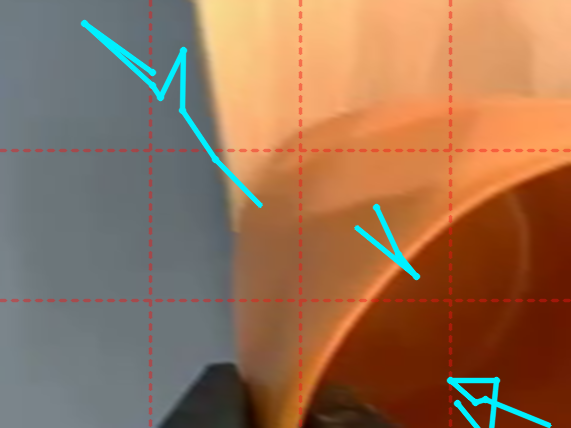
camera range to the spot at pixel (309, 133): 17.2 centimetres
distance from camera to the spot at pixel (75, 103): 20.8 centimetres
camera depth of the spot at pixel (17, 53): 20.2 centimetres
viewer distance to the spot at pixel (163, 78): 21.2 centimetres
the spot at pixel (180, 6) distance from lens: 20.9 centimetres
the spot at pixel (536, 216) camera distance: 16.3 centimetres
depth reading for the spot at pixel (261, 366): 9.4 centimetres
